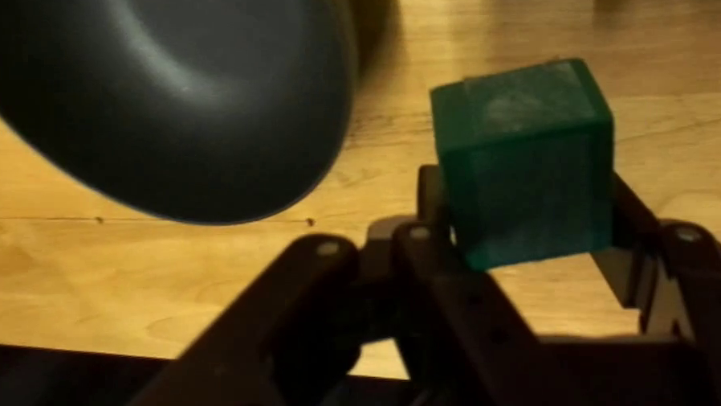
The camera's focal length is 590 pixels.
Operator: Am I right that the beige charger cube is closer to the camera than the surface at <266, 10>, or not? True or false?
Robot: I don't see the beige charger cube anywhere in the frame.
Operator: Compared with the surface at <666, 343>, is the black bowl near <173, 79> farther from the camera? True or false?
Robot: true
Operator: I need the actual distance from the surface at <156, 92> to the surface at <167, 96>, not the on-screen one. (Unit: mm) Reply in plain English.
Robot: Somewhere around 5 millimetres.
